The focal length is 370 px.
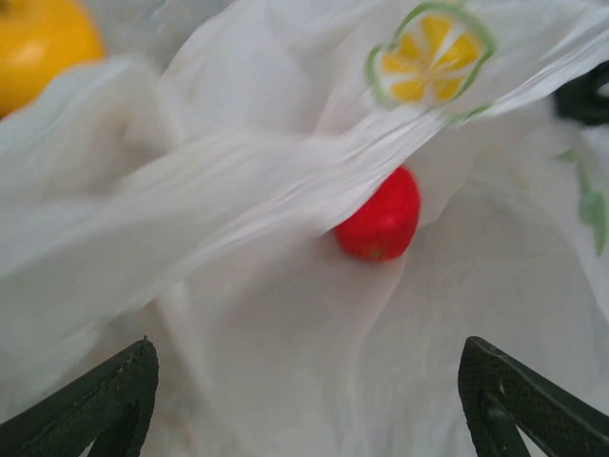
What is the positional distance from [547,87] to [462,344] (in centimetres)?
18.7

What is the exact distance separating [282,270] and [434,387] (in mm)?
126

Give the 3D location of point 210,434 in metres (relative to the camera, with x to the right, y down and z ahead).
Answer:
(-0.047, 0.104, 0.188)

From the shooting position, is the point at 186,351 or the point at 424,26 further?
the point at 186,351

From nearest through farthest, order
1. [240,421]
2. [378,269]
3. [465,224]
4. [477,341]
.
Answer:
1. [477,341]
2. [240,421]
3. [378,269]
4. [465,224]

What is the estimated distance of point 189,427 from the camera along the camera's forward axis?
187 millimetres

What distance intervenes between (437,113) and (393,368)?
6.32 inches

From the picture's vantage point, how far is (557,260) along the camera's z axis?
352mm

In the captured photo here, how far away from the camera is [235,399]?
200 millimetres

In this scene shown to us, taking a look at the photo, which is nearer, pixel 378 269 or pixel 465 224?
pixel 378 269

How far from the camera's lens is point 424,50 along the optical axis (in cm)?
17.8

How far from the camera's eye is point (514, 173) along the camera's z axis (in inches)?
15.36

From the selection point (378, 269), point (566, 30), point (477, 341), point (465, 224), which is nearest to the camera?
point (477, 341)

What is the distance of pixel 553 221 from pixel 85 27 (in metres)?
0.43

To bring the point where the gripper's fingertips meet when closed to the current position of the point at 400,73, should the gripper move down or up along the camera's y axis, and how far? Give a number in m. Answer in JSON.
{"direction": "up", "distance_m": 0.109}

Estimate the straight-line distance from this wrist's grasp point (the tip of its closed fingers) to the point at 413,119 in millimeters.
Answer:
112

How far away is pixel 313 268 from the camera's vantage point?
0.832 ft

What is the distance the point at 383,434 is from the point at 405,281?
0.342 ft

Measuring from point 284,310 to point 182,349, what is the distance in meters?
0.06

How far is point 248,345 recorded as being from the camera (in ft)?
0.71

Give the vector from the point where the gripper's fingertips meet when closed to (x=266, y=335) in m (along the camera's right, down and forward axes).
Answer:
(-0.023, 0.030, 0.126)

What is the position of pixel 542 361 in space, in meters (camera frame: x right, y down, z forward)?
(0.187, 0.102, 0.289)

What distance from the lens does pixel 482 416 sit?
8.3 centimetres

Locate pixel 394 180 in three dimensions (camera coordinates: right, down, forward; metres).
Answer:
(0.058, -0.032, 0.238)

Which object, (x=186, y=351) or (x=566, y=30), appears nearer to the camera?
(x=566, y=30)

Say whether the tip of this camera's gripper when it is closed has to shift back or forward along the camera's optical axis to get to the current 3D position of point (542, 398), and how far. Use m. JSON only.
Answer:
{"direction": "back", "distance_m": 0.032}

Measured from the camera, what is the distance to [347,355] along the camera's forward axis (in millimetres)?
233
